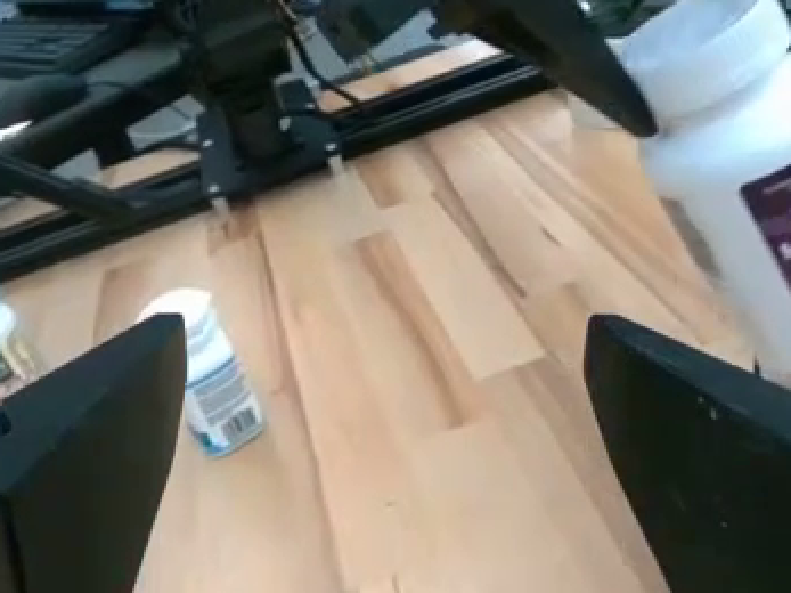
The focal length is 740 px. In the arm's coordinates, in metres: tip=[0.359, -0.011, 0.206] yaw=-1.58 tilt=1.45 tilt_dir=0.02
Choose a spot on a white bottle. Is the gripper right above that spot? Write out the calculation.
White bottle: pixel (764, 167)
Spot straight below the gripper: below the picture
Offset right in the picture ≈ 0.109 m
Offset up in the picture ≈ 0.111 m
Picture right, in the arm's axes = (cos(yaw), sin(yaw)) = (cos(-1.58), sin(-1.58)) = (-0.009, -1.000)
Picture up, in the arm's axes = (-sin(yaw), cos(yaw)) = (1.000, -0.009)
Move = offset right × picture right + offset up × picture up = 0.109 × (-0.009, -1.000) + 0.111 × (1.000, -0.009) = (0.110, -0.110) m
Target = tip + move = (0.359, -0.011) + (0.110, -0.110) = (0.469, -0.121) m
Length of the move = √(0.110² + (-0.110)²) = 0.156 m
Lined up (within 0.02 m)? 0.156 ≥ 0.02, so no
